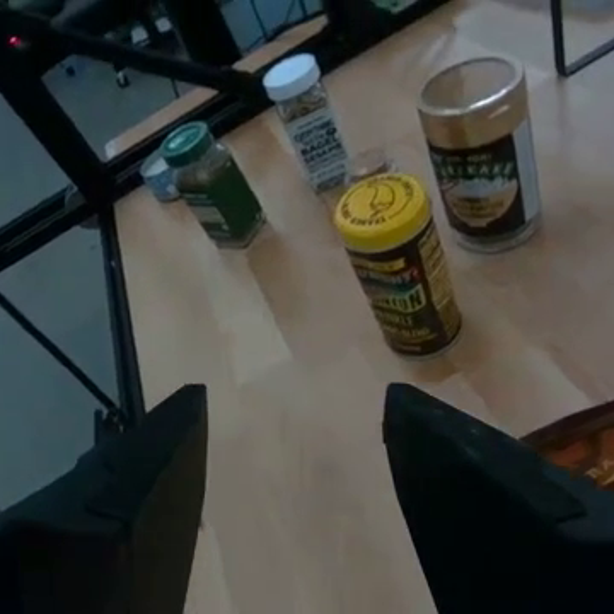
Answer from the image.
What does the jar at x=210, y=181 measure across? -> I'd estimate 5.2 centimeters.
Can you estimate how long the jar at x=210, y=181 is? -> Probably 11.6 centimeters.
Report the depth value at the jar at x=210, y=181. -> Roughly 45.3 centimeters.
